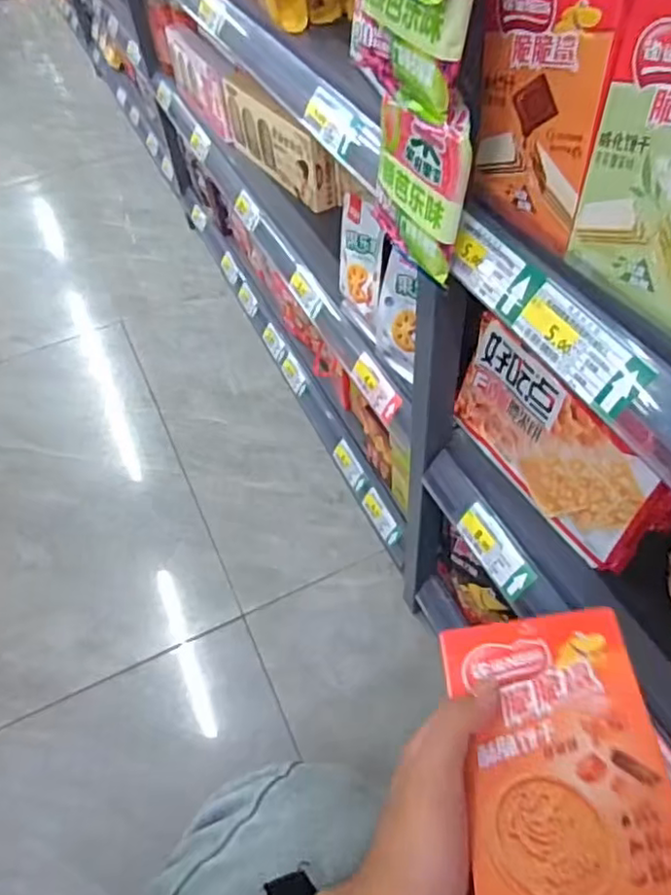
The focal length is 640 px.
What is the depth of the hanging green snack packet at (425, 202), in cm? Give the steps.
Endpoints: (457, 105), (445, 282)
Actual size: about 11.7 cm
Apparent size = sqrt((457 - 445)^2 + (282 - 105)^2) = 177 px
Distance from the camera = focal length * actual size / apparent size = 640 * 11.7 / 177 = 42.3 cm
